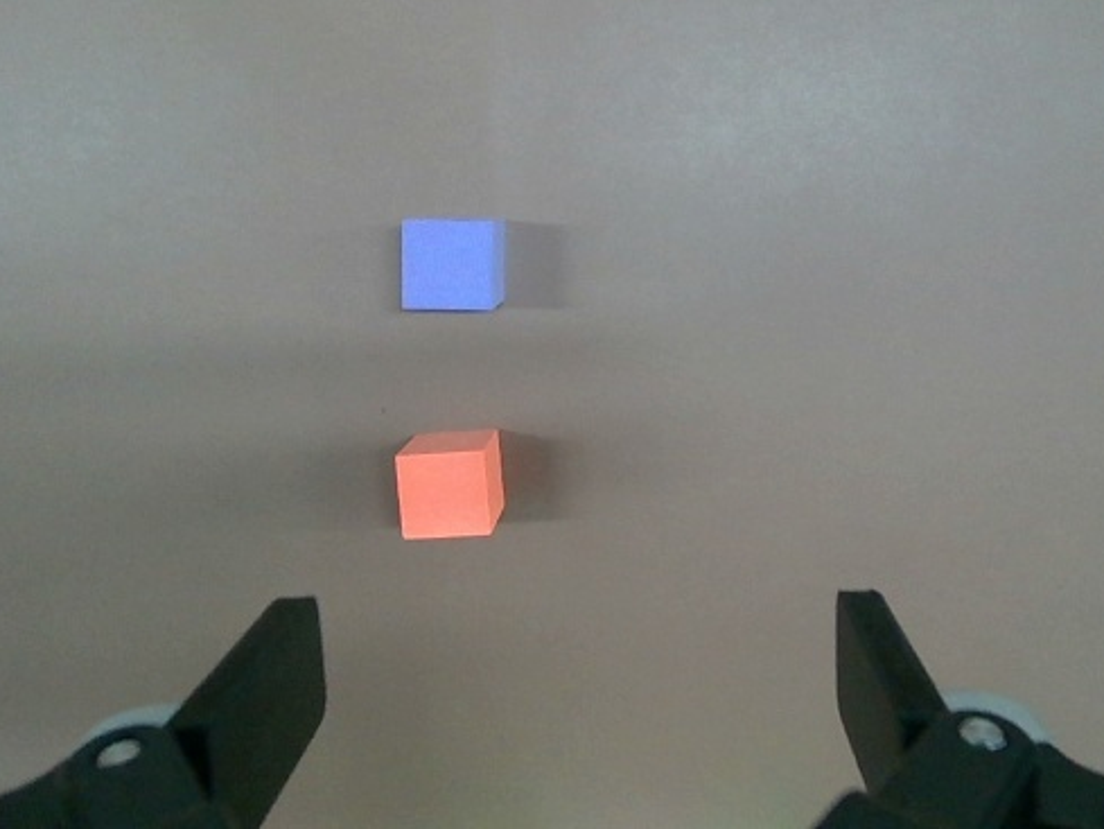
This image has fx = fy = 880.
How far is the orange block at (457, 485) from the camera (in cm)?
61.9
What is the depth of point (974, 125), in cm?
63.0
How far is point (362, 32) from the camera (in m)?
0.629
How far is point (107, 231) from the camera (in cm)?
64.7
